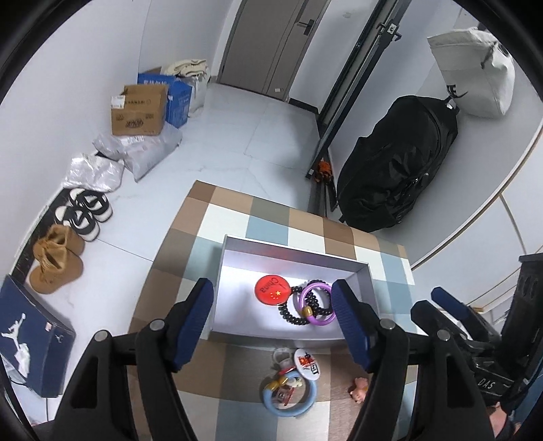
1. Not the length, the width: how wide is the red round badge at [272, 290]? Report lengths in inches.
1.7 inches
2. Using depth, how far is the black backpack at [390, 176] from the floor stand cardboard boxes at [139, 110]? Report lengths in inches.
39.6 inches
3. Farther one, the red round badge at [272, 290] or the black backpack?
the black backpack
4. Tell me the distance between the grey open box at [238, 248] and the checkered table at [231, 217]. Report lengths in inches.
3.6 inches
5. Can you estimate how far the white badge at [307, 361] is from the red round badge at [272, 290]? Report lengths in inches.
3.7 inches
